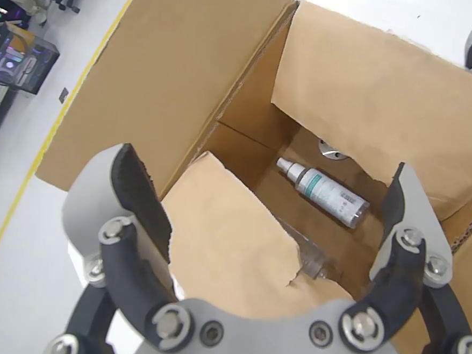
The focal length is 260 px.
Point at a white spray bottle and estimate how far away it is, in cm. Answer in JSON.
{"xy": [324, 191], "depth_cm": 32.2}
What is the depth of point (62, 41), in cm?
231.6
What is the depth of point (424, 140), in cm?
21.0
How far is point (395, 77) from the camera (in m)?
0.219
